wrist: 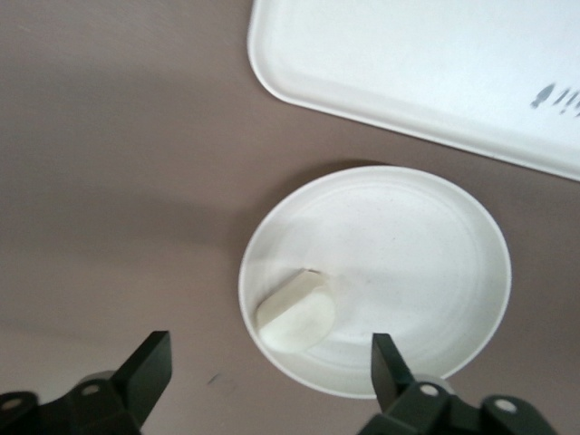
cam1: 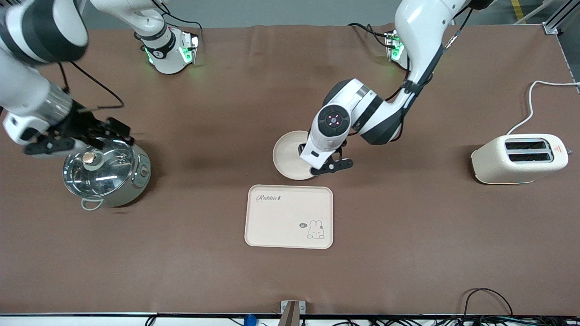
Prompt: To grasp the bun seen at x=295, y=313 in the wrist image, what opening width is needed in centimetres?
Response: 7 centimeters

